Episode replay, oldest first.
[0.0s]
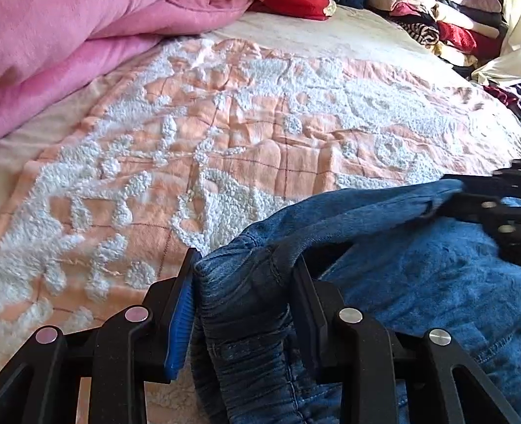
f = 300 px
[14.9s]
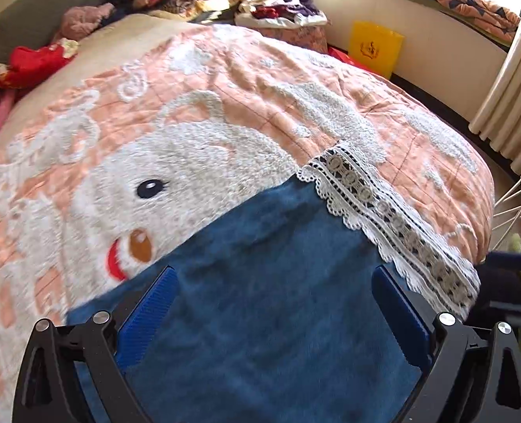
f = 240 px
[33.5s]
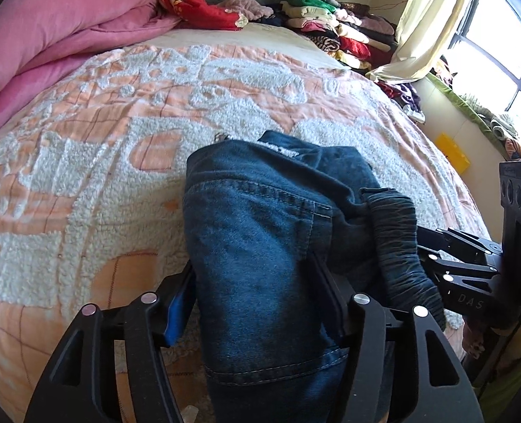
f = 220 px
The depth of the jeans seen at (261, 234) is 0.104 m.
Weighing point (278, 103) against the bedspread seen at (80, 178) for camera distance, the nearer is the bedspread seen at (80, 178).
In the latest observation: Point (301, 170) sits 0.135 m from the camera.
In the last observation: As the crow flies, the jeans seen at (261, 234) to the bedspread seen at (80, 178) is 0.163 m.
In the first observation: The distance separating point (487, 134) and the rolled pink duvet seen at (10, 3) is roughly 0.690 m.
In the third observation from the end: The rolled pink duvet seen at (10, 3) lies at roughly 0.126 m from the camera.
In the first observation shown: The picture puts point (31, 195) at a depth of 0.195 m.
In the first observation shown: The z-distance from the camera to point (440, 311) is 0.171 m.
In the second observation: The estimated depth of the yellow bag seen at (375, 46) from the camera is 1.050 m.
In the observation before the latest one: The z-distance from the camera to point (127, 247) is 0.186 m.
